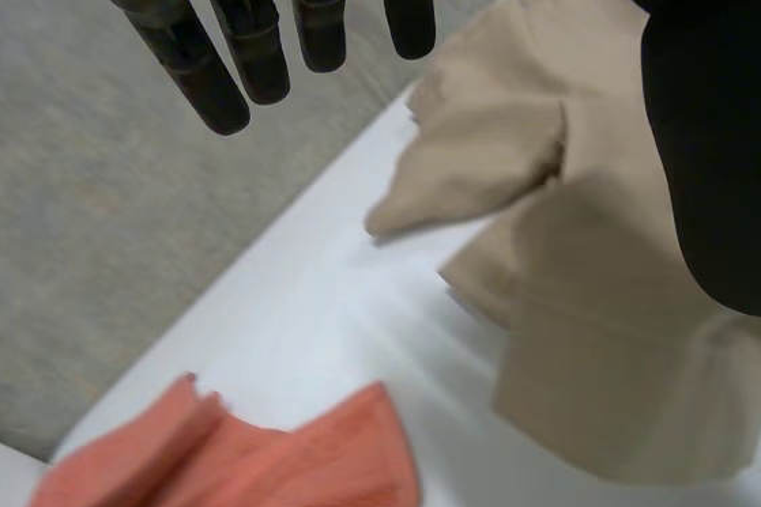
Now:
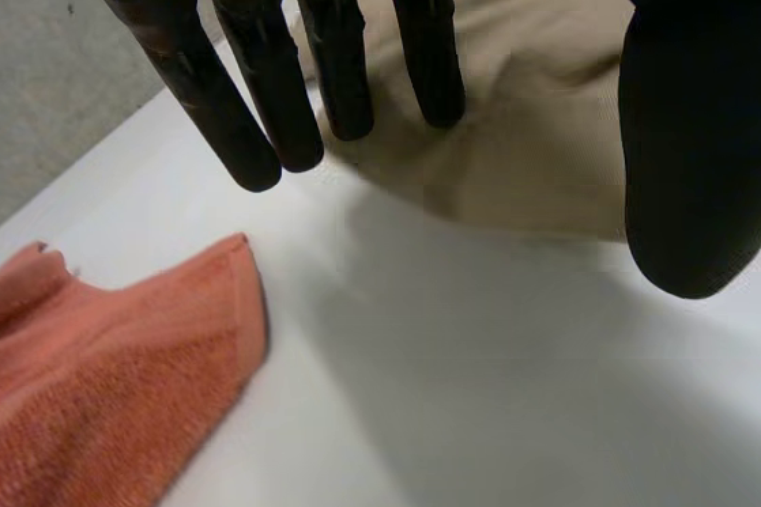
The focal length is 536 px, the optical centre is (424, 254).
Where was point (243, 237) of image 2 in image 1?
[380, 386]
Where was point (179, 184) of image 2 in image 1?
[308, 321]
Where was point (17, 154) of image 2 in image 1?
[161, 288]
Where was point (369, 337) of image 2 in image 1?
[513, 494]
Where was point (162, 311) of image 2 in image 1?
[326, 463]
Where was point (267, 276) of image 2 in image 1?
[409, 425]
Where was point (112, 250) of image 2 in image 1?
[257, 386]
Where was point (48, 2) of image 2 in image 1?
[187, 162]
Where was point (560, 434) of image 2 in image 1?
out of view
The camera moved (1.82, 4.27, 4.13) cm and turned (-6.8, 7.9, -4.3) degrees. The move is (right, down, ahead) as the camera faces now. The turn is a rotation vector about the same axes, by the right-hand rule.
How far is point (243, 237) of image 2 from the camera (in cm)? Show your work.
Same point in image 1: (380, 386)
Lens distortion: small
With the camera's turn undone = (380, 386) rotated by (6.8, -7.9, 4.3) degrees = (299, 316)
Parallax in y = 316 - 237 = 79 px
Pixels from centre = 316 - 254 = 62 px
Depth = (focal length × move down - pixels from centre × move ahead) / parallax = (536 × 4.27 - 62 × 4.13) / 79 = (2288.72 - 256.06) / 79 = 2032.66 / 79 = 25.7 cm
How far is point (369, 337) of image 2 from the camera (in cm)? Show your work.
Same point in image 1: (513, 494)
Lens distortion: small
With the camera's turn undone = (513, 494) rotated by (6.8, -7.9, 4.3) degrees = (421, 422)
Parallax in y = 422 - 337 = 85 px
Pixels from centre = 422 - 254 = 168 px
Depth = (focal length × move down - pixels from centre × move ahead) / parallax = (536 × 4.27 - 168 × 4.13) / 85 = (2288.72 - 693.84) / 85 = 1594.88 / 85 = 18.8 cm
